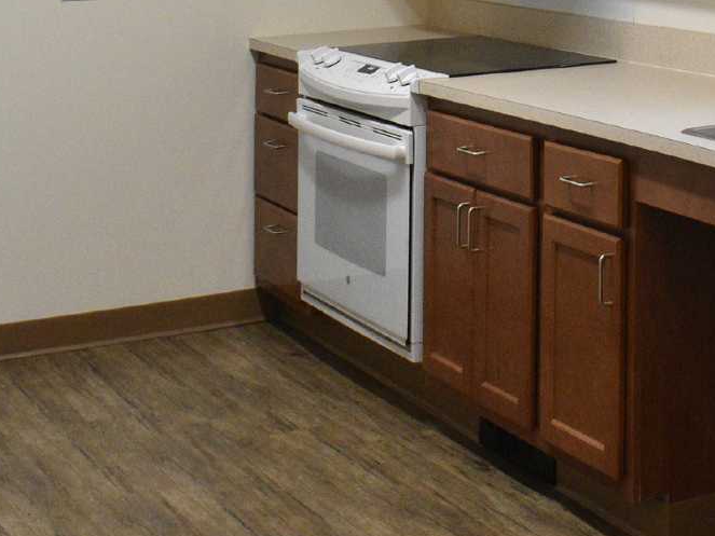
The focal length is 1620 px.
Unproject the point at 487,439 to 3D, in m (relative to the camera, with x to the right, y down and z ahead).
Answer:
(0.32, 0.42, 4.02)

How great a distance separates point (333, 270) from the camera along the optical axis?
449 centimetres

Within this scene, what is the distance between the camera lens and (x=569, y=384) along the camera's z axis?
354 centimetres

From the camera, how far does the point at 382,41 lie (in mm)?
4823

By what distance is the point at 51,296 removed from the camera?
4908 mm

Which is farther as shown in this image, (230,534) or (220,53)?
(220,53)

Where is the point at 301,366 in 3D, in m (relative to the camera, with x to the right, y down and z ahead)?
(-0.16, 0.28, 4.77)

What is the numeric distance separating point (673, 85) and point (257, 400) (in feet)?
4.79

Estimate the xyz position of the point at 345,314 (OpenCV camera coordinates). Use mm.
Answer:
(-30, 125, 4466)

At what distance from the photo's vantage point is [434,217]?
3986 mm

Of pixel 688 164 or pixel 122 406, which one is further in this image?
pixel 122 406

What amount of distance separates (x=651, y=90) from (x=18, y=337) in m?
2.11

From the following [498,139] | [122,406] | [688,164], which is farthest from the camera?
[122,406]

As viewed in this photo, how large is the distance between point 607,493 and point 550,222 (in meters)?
0.60

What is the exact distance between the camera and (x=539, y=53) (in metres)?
4.42

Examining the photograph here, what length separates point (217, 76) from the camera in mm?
5014

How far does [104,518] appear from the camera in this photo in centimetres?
371

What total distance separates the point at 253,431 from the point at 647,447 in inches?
48.4

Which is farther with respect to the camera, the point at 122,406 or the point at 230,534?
the point at 122,406

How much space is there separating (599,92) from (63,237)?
6.15 ft

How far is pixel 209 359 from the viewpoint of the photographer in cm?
485

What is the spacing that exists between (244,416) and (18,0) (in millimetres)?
1378

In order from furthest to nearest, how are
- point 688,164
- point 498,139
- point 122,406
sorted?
point 122,406 > point 498,139 > point 688,164
